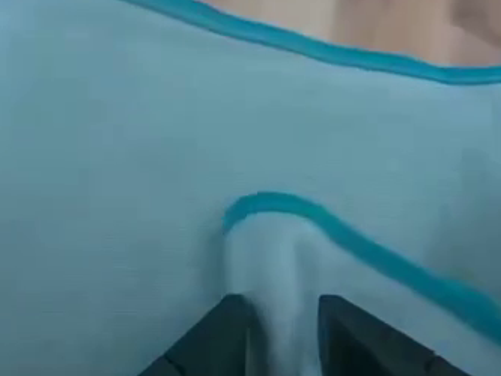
how far left or right do the fingers have to go to be in line with the teal hem near (309, 45)
Answer in millimeters.
right 11

How far in the gripper's pointing direction does the light blue microfiber towel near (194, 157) lie beyond the fingertips? Answer in millimeters. Number only.
34

How much further along its pointing direction must the tool tip go to reach the level of the teal hem near (309, 45)? Answer in millimeters. Number only.
61

Side of the light blue microfiber towel with respect to the end effector: left or right?
left

From the end effector's own viewpoint, up or down to point at the light blue microfiber towel?
up

What's the image-vertical offset of the teal hem near (309, 45) from the gripper's line in the wrist camera? Answer in millimeters.
up 56

